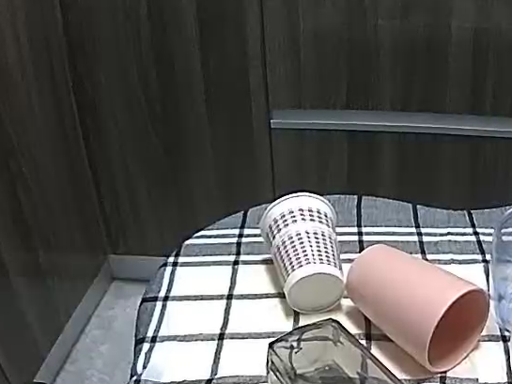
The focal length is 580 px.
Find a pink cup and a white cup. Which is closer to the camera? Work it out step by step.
Pink cup: at (434, 313), depth ≈ 41.5 cm
White cup: at (299, 227), depth ≈ 52.1 cm
Depths: 41.5 < 52.1
Answer: pink cup
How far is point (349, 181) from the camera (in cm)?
110.2
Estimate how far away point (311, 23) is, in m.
0.944
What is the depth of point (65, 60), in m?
1.015
